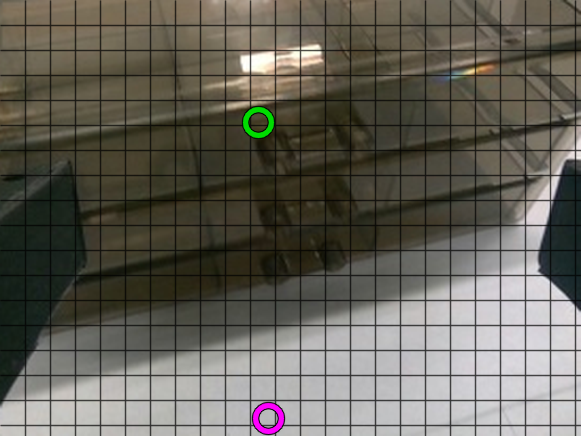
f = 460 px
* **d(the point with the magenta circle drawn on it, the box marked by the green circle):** 4.4 inches.
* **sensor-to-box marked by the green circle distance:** 5.4 inches.
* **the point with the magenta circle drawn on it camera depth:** 6.9 inches.
